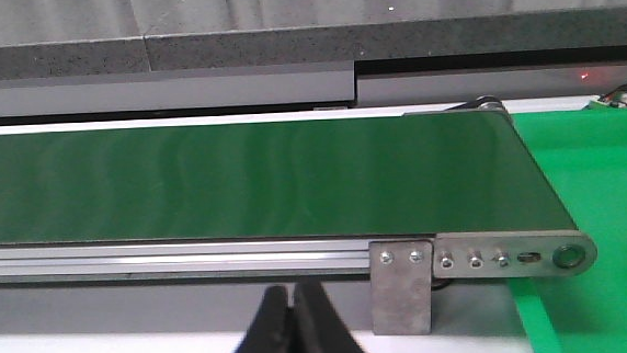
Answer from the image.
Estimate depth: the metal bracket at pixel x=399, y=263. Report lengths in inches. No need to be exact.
roughly 12 in
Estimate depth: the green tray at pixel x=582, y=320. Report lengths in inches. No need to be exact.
roughly 12 in
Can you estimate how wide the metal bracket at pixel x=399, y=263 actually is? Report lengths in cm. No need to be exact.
roughly 3 cm
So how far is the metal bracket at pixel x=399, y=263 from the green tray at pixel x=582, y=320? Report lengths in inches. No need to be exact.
roughly 5 in
